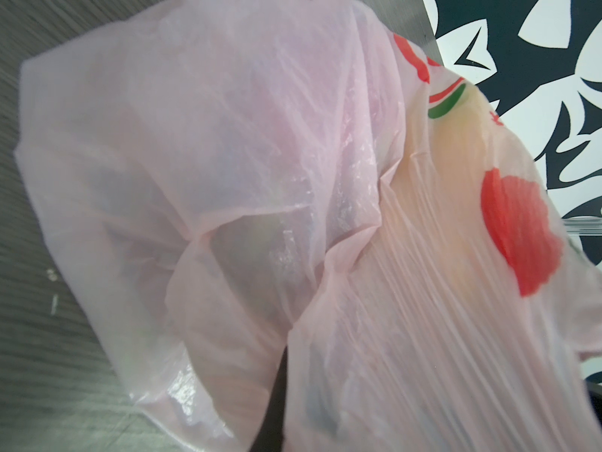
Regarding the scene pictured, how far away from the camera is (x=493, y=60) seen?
48.0cm

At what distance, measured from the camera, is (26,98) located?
95 millimetres

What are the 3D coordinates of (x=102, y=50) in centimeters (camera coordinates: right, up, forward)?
(-8.9, 7.4, 10.9)

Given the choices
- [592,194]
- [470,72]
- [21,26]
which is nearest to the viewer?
[21,26]

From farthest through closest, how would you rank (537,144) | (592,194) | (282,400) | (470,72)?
(592,194), (537,144), (470,72), (282,400)

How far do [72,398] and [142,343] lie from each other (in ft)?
0.095

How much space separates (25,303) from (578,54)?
2.451ft

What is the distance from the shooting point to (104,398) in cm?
11.2

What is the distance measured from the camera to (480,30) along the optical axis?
17.60 inches

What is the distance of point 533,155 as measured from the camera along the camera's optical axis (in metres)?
0.623

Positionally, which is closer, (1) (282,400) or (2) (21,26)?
(1) (282,400)

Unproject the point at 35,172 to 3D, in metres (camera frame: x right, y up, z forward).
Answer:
(-0.104, 0.019, 0.096)

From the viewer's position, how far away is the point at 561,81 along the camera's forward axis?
0.476 meters

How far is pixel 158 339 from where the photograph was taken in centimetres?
12.0

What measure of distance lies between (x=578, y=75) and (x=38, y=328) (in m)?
0.772

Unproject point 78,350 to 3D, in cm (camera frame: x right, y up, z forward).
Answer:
(-9.4, -4.9, 10.7)

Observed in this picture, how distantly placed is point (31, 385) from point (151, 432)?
5.4cm

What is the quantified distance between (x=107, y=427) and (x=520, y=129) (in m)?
0.804

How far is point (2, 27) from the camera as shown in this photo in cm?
9.1

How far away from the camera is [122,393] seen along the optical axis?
0.382ft

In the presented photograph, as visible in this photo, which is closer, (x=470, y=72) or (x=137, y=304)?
(x=137, y=304)

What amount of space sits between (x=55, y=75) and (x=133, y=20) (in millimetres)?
42
